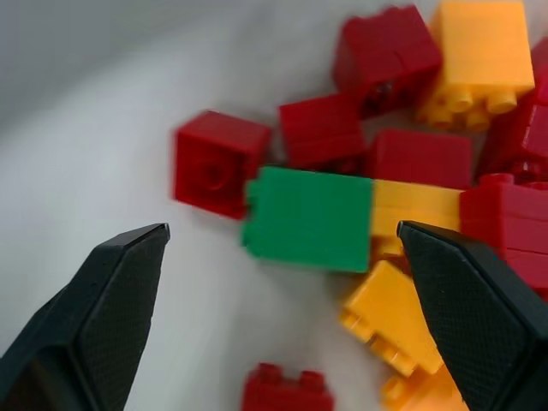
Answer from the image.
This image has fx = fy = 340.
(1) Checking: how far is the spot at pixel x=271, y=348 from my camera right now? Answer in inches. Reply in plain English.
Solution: The camera is separated from the spot at pixel x=271, y=348 by 5.2 in.
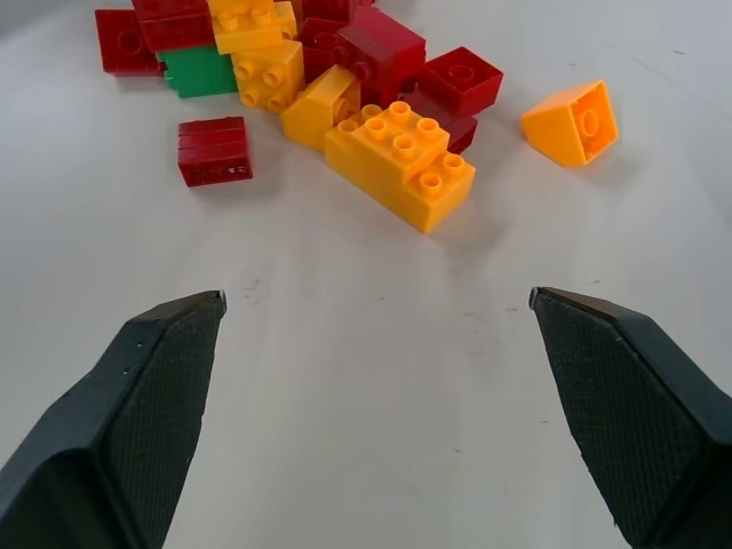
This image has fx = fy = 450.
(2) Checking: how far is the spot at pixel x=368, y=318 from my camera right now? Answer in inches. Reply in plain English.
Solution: The camera is separated from the spot at pixel x=368, y=318 by 7.2 in.
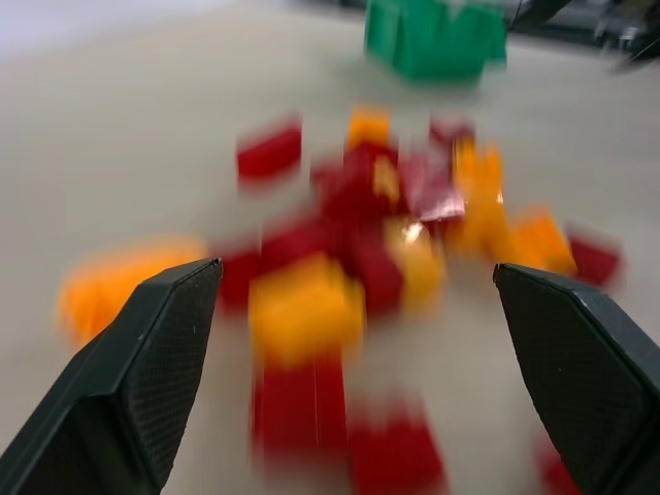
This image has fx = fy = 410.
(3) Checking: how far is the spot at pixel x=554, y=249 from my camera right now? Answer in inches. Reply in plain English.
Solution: The camera is separated from the spot at pixel x=554, y=249 by 8.0 in.
